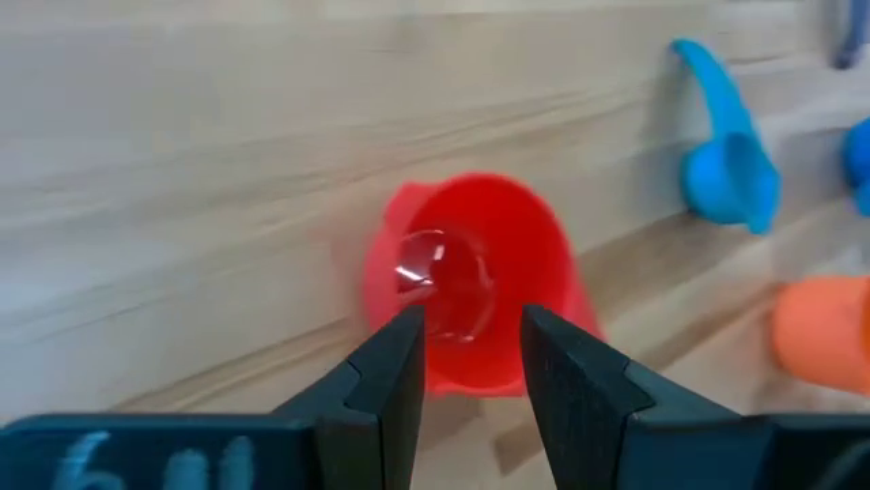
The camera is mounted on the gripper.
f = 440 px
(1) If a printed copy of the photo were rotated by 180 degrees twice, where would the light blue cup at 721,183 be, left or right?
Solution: right
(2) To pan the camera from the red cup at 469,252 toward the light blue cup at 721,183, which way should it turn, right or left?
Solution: right
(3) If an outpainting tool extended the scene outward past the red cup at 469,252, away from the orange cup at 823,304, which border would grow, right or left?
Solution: left
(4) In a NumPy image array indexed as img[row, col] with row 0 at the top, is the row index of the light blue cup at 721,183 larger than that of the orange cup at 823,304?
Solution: no
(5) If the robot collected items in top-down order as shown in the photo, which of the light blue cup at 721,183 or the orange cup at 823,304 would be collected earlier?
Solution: the light blue cup
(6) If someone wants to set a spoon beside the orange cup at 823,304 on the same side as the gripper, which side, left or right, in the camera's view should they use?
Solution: left
